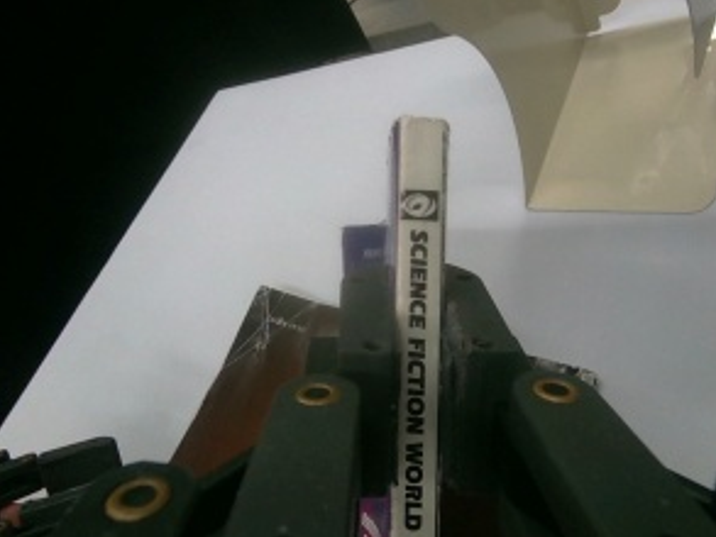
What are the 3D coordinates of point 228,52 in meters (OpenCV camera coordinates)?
(-0.383, -0.641, 1.574)

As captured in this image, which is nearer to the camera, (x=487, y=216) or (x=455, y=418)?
(x=455, y=418)

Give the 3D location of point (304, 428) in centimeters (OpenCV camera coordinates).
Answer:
(-0.6, 1.9, 6.3)

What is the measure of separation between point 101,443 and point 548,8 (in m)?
0.344

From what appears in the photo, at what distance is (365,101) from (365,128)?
0.111 feet

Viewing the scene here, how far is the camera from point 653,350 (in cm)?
21.2

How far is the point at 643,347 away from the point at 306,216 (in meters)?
0.241

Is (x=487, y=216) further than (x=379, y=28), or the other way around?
(x=379, y=28)

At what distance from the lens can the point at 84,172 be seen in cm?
122.3

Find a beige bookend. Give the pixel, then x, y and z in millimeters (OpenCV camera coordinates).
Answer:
(621, 113), at (142, -83, 284)

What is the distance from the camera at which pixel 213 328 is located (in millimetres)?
372

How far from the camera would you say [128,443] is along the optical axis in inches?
13.96

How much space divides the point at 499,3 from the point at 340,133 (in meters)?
0.196

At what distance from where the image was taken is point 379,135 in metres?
0.393

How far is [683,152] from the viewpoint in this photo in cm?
25.3

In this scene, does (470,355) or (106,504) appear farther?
(470,355)

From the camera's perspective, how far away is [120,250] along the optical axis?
51.4 centimetres

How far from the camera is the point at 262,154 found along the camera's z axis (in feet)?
1.536
